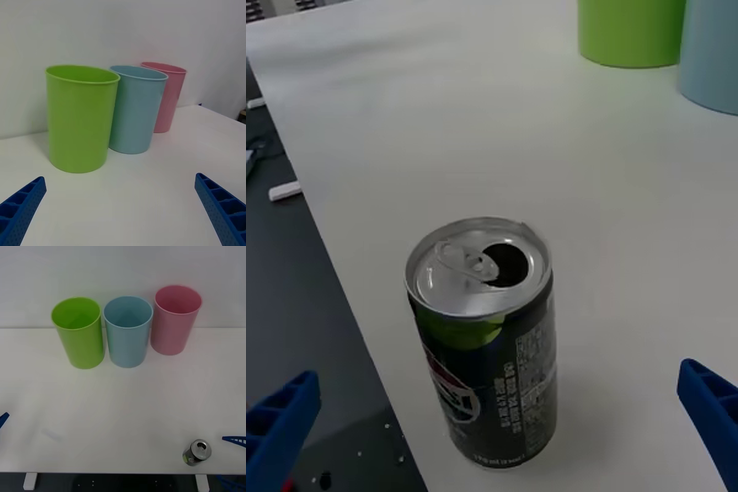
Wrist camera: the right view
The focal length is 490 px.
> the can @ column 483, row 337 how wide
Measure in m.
0.05
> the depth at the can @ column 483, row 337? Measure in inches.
6
